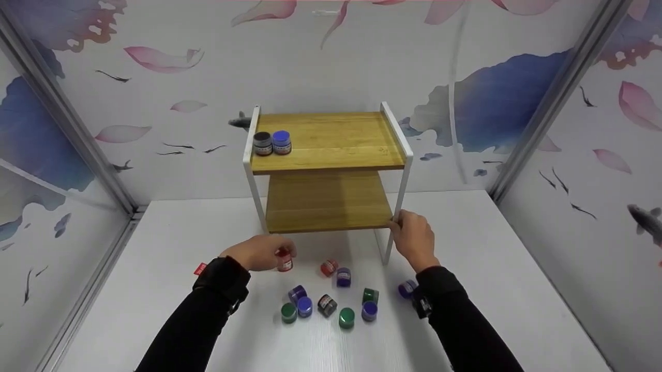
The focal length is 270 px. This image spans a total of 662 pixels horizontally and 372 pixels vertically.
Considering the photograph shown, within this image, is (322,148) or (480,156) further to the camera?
(480,156)

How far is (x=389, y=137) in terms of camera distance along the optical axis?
559 mm

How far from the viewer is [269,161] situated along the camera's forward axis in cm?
49.6

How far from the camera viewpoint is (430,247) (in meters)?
0.514

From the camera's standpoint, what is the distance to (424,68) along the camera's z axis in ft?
2.138

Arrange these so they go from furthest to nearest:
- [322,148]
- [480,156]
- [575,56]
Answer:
[480,156]
[575,56]
[322,148]

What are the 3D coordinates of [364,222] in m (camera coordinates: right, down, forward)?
(0.088, 0.083, 0.619)

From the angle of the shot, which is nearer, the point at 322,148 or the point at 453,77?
the point at 322,148

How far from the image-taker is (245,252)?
443 mm

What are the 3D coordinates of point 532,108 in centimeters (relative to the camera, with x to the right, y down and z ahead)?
(55.5, -20.8, 73.8)

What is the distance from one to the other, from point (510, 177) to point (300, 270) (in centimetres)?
71.0

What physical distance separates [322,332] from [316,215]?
0.834 feet

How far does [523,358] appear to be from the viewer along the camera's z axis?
1.845 ft

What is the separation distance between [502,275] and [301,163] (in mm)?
582

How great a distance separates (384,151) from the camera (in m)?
0.520

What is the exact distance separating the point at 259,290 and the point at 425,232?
1.358 ft

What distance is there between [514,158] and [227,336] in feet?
2.992

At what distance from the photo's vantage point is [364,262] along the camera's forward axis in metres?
0.731

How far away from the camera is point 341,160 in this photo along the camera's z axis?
0.498 m

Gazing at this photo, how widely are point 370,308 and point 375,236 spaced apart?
0.745 feet

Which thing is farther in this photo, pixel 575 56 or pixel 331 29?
pixel 575 56

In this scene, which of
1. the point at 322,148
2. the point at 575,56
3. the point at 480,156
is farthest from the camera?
the point at 480,156

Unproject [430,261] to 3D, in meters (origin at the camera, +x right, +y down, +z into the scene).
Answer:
(0.182, 0.132, 0.477)
